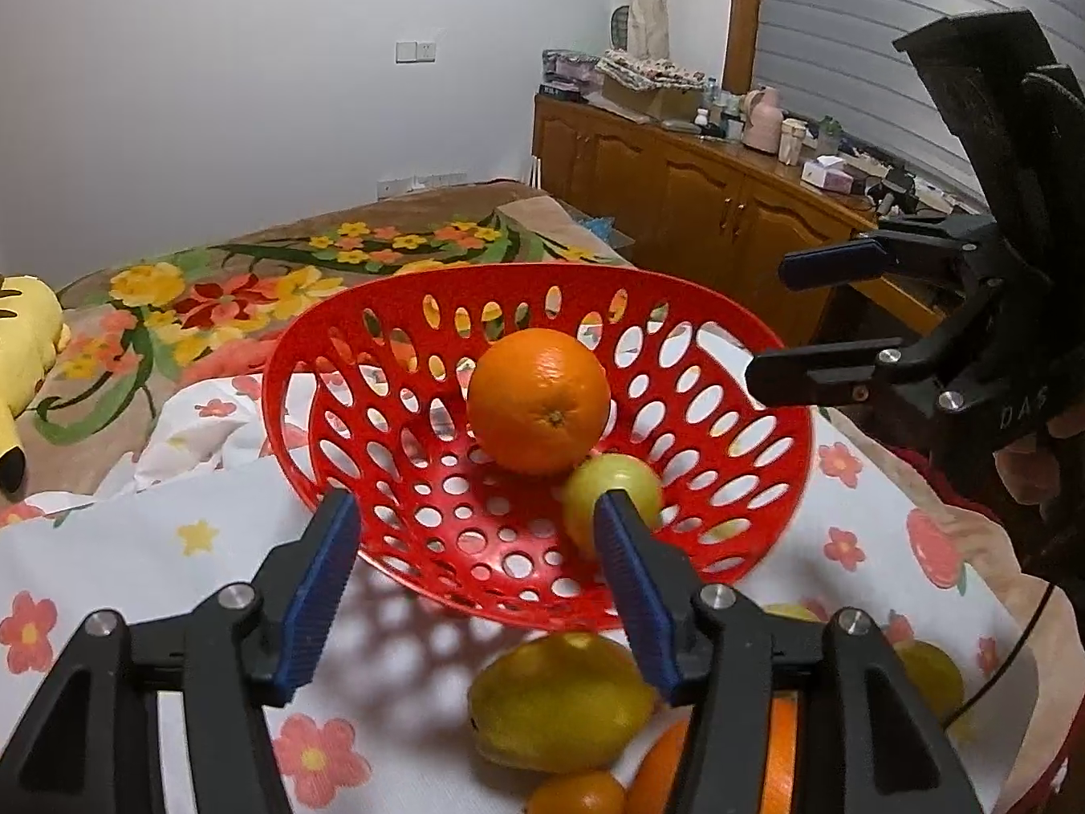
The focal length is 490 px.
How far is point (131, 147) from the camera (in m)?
1.359
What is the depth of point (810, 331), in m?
1.177
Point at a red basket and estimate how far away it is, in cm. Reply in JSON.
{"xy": [472, 535], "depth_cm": 24.7}
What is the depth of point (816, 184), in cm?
108.4
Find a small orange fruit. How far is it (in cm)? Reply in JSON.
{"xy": [538, 390], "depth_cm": 22.8}
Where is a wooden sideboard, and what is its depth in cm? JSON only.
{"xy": [708, 213], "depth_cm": 140.0}
